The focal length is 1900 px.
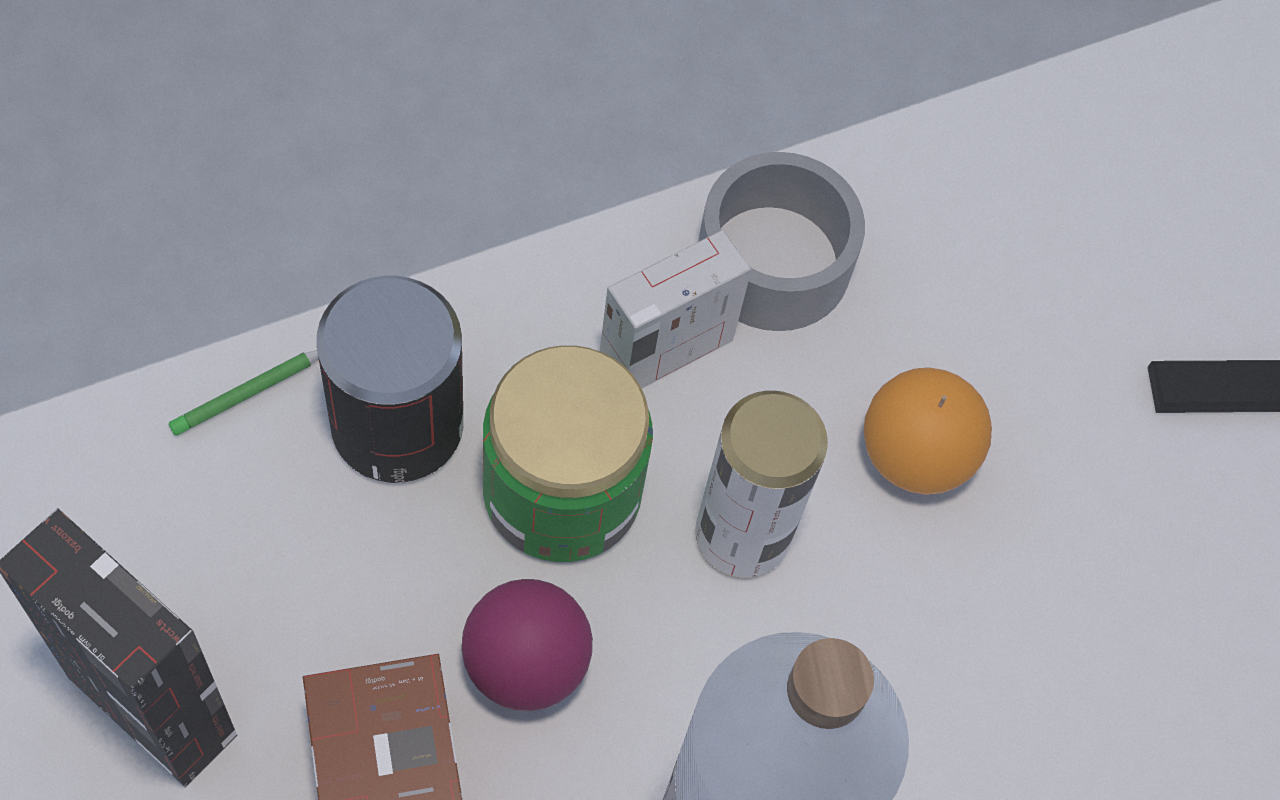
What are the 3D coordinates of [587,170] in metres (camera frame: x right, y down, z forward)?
(-0.056, -0.244, 2.014)

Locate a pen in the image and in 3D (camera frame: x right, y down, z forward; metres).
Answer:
(242,392), at (-0.222, -0.004, 1.058)

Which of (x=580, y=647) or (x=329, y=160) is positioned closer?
(x=580, y=647)

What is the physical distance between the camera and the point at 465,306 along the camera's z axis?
110.2cm

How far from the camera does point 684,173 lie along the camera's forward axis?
202.2 centimetres

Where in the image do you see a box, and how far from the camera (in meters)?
(676,309), 1.017 meters

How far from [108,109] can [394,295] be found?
1.142m

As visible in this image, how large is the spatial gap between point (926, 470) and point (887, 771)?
305 mm

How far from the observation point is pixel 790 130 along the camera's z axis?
2.056 metres

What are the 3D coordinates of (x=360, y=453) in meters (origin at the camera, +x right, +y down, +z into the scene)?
(-0.150, 0.029, 1.020)

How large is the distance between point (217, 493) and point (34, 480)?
3.91 inches

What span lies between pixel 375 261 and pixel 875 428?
39.66 inches

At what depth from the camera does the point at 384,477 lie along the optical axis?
3.411ft

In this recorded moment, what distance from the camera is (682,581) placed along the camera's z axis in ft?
3.407

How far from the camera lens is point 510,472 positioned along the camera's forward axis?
3.155 ft

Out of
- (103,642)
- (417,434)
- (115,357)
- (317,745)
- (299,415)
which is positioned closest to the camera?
(103,642)

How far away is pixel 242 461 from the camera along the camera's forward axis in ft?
3.444

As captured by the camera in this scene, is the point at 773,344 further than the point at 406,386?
Yes

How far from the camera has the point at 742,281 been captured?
1036 millimetres
